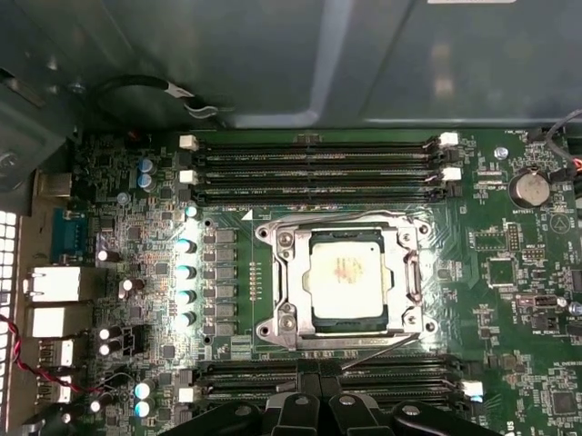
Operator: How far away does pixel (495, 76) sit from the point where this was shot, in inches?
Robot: 6.6 in
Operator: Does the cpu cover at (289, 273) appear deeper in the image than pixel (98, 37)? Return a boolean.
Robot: true
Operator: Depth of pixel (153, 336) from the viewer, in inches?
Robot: 7.9 in
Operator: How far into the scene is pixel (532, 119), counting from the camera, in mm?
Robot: 215 mm
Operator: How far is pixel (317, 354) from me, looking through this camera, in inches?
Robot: 7.9 in
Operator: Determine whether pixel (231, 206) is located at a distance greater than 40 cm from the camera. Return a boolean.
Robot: false
